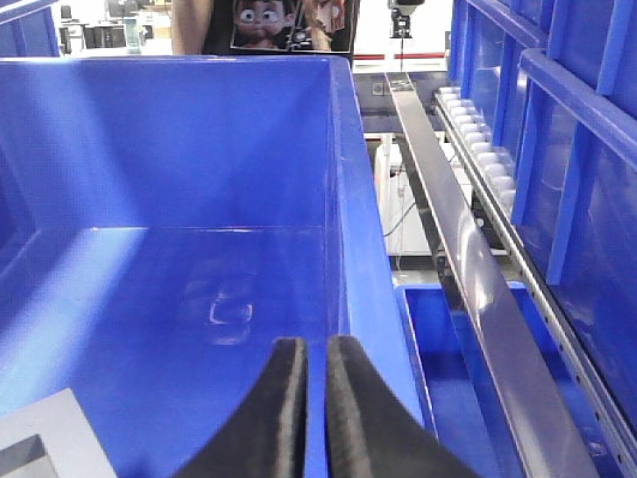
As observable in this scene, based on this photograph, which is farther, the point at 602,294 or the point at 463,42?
the point at 463,42

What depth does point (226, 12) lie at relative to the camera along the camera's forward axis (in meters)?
1.128

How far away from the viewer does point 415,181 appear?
60.5 centimetres

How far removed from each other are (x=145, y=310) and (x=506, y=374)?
11.20 inches

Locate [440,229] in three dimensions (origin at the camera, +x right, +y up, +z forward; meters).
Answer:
(0.106, 0.008, 0.518)

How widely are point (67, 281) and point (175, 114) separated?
176 mm

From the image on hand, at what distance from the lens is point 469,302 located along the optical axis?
16.82 inches

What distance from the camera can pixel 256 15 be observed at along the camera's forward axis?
111.5 cm

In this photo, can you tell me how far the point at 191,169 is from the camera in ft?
1.863

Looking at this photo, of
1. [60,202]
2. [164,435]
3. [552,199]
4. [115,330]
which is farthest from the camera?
[60,202]

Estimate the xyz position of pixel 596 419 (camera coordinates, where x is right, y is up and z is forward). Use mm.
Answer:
(190, -123, 414)

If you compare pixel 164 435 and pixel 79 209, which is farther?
pixel 79 209

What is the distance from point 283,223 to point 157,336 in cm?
18.8

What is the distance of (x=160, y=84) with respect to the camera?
0.526m

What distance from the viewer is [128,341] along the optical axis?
0.451 m

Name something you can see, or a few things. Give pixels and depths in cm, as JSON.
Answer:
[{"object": "person", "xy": [277, 5], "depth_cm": 108.8}, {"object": "rail", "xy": [468, 266], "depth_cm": 48.1}]

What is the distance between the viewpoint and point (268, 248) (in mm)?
567

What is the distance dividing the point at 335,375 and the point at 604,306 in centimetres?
37.5
